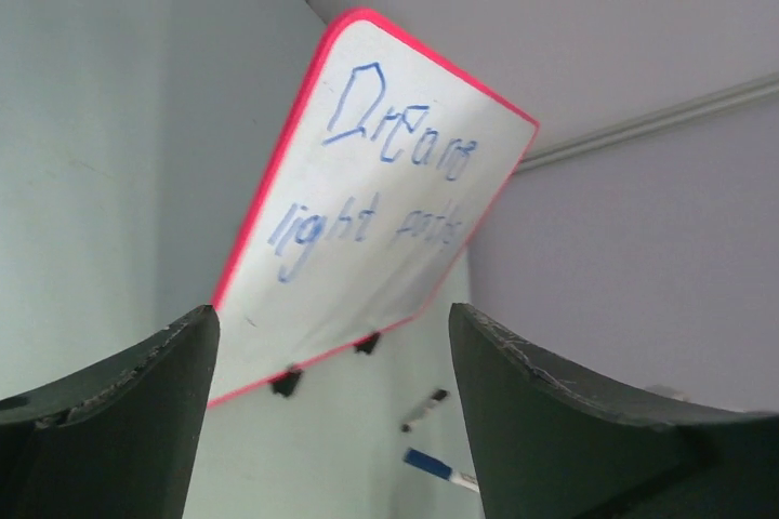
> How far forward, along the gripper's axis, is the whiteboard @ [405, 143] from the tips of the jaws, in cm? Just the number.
19.9
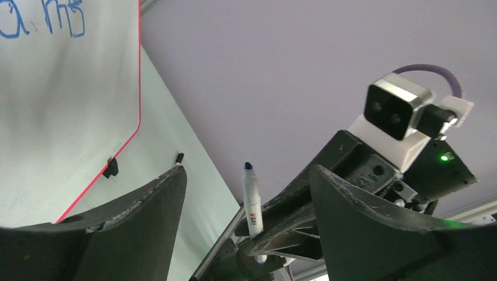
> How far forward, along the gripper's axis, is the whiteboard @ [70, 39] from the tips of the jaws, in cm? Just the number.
17.9
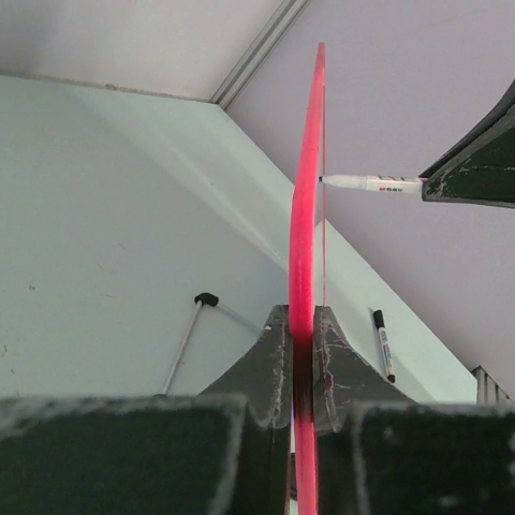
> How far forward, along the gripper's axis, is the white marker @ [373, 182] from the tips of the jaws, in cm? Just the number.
15.4
